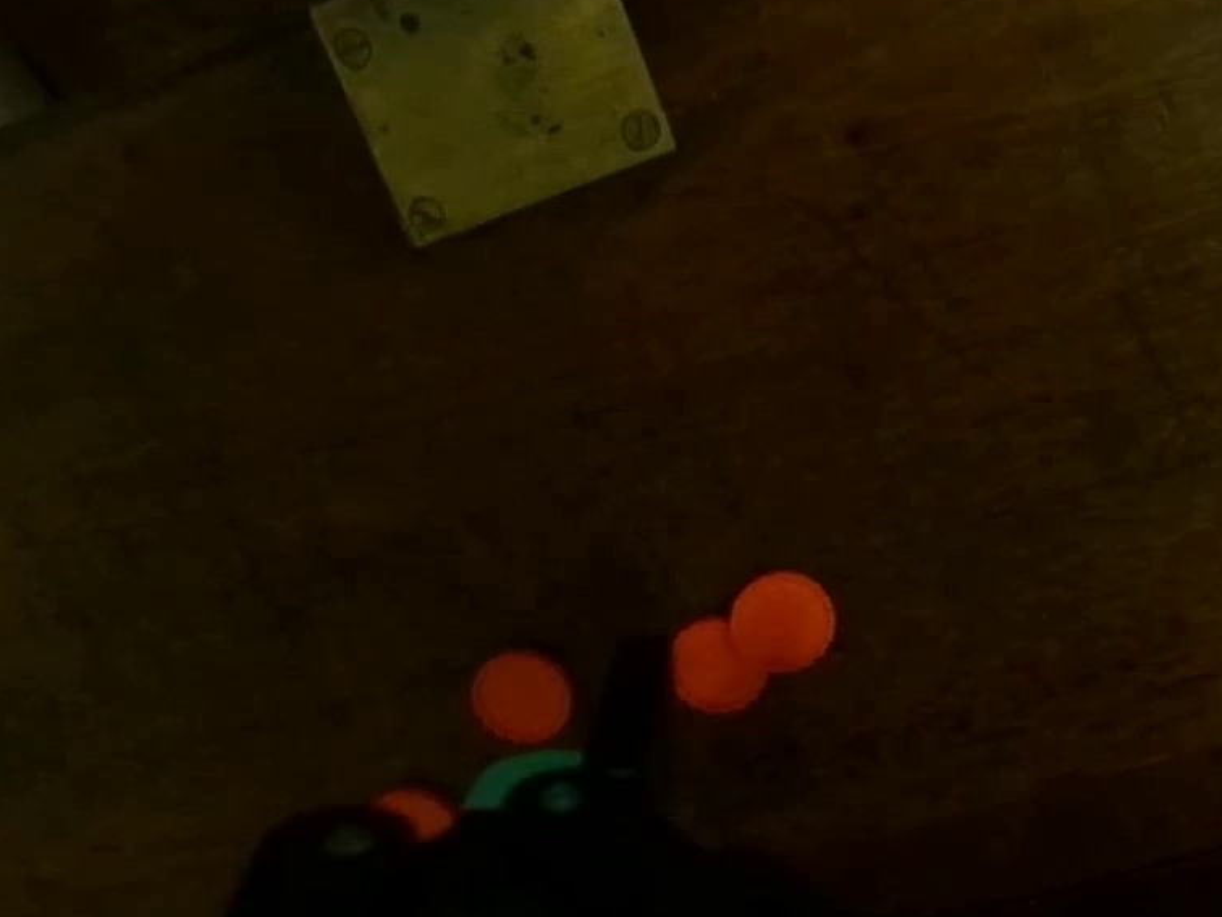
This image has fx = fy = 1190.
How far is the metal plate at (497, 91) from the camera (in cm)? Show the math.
True size ~ 7.8 cm
Edges: (359, 124), (630, 21)
Size in the image = sqrt((630 - 359)**2 + (124 - 21)**2) = 290 px
Depth = focal length * true size / size in the image = 1190 * 7.8 / 290 = 32.0 cm
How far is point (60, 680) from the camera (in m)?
0.394
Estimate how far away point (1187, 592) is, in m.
0.354
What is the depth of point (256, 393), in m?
0.349
